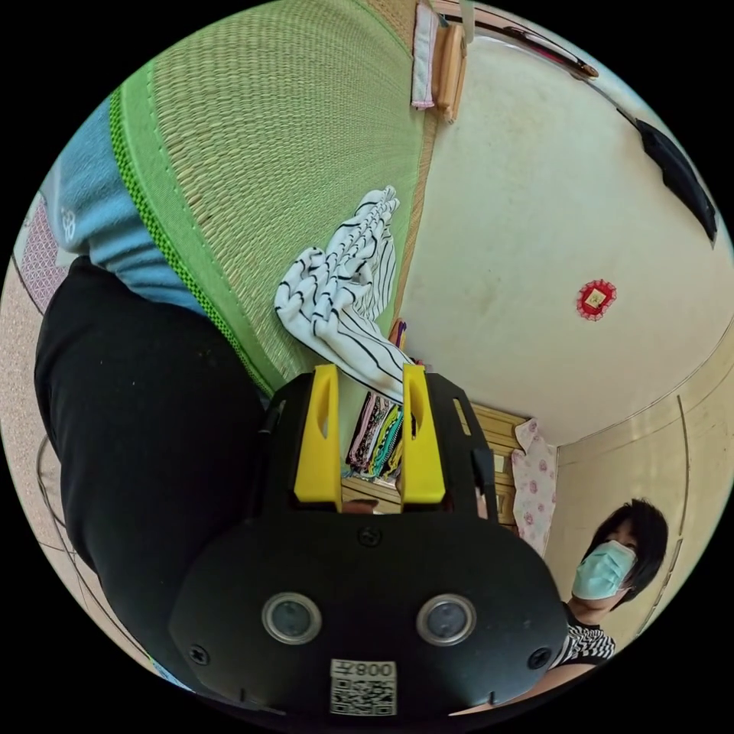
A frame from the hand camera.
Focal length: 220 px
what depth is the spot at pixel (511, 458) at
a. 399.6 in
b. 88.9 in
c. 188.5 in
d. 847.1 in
b
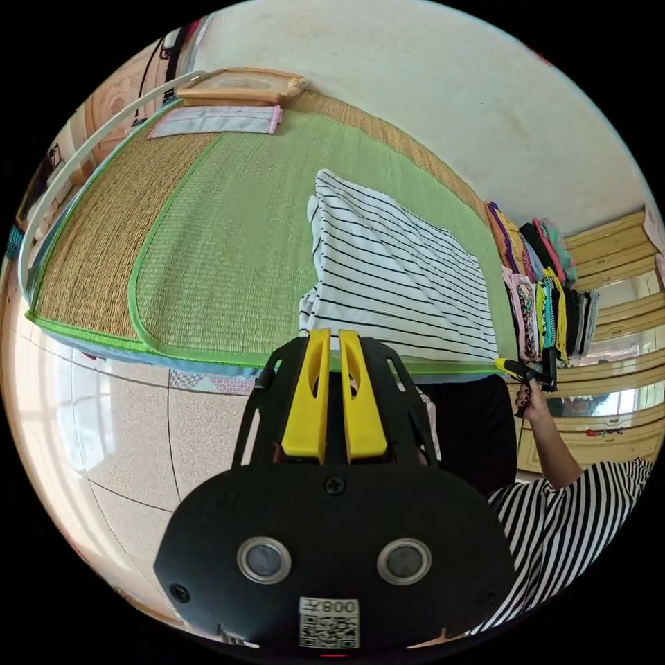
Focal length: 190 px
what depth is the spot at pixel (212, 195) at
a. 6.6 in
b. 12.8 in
b
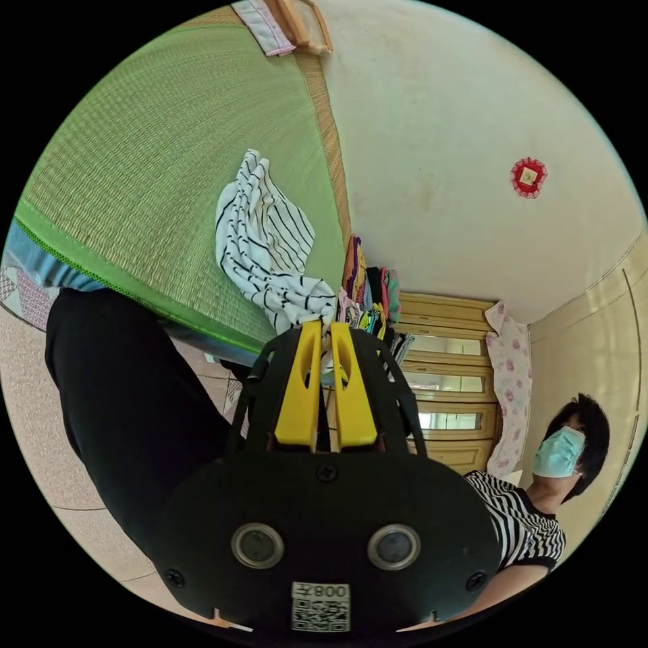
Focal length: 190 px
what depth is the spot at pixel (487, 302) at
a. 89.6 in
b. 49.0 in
a
